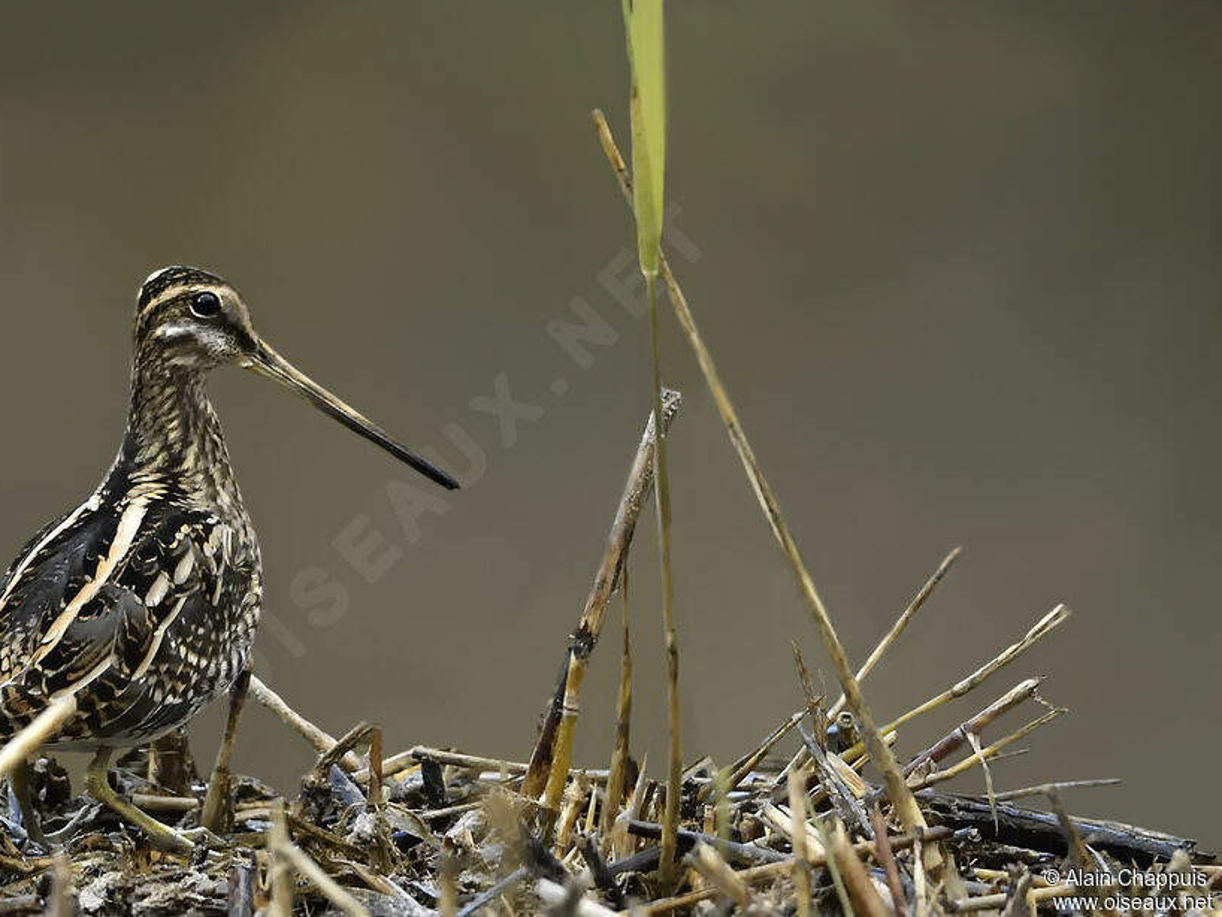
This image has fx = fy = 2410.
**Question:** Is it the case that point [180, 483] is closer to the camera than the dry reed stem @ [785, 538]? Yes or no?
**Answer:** No.

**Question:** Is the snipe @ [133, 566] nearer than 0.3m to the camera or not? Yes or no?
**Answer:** No.

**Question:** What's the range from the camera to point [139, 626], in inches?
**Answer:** Approx. 26.3in.

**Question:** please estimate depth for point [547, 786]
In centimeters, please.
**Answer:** Approx. 61.2cm.

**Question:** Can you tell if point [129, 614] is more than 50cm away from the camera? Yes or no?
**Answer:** Yes.

